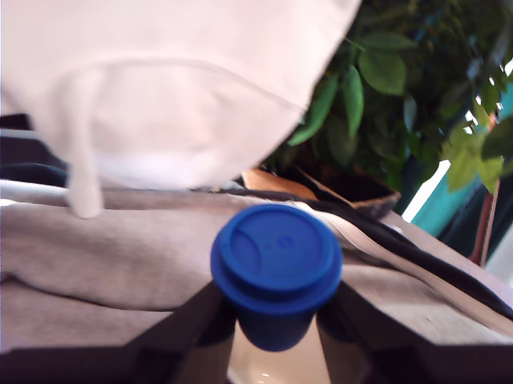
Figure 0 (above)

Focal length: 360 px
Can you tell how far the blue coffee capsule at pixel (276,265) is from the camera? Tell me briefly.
Roughly 0.088 meters.

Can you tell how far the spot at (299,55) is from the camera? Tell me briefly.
Close to 0.282 meters.

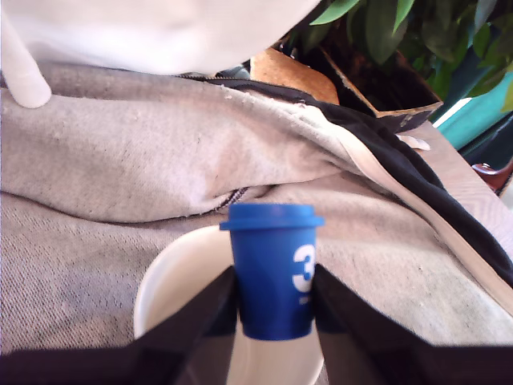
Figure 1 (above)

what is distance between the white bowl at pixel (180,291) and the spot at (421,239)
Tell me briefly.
They're about 0.223 meters apart.

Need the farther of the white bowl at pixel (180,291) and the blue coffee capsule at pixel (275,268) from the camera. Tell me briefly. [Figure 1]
The white bowl is more distant.

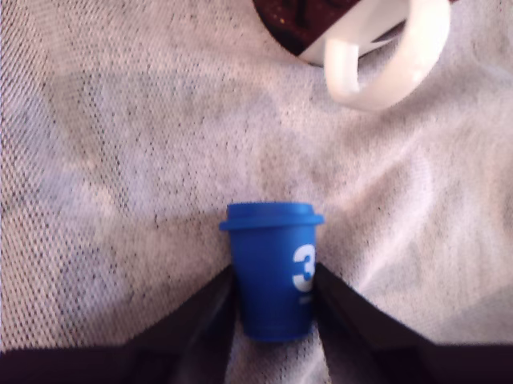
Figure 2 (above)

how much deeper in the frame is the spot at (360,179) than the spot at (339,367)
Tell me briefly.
The spot at (360,179) sits 0.059 meters further back.

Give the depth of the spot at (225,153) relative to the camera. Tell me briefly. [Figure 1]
I'd estimate 0.268 meters.

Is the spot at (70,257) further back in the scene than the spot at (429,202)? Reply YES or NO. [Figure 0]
NO

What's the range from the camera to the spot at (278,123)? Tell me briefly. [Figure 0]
Maybe 0.302 meters.

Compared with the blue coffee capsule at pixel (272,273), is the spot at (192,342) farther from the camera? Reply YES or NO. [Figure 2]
NO

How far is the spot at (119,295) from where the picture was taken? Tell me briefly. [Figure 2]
Maybe 0.122 meters.

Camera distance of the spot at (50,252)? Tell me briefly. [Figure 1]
About 0.212 meters from the camera.

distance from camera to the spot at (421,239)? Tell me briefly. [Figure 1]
About 0.308 meters.

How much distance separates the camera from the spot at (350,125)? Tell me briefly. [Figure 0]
It's 0.370 meters away.

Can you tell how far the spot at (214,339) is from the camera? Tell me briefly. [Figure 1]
Somewhere near 0.096 meters.

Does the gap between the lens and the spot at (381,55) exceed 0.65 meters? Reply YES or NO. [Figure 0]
NO

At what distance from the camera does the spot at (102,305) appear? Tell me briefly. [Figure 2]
Around 0.119 meters.

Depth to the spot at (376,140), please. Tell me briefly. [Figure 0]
I'd say 0.458 meters.

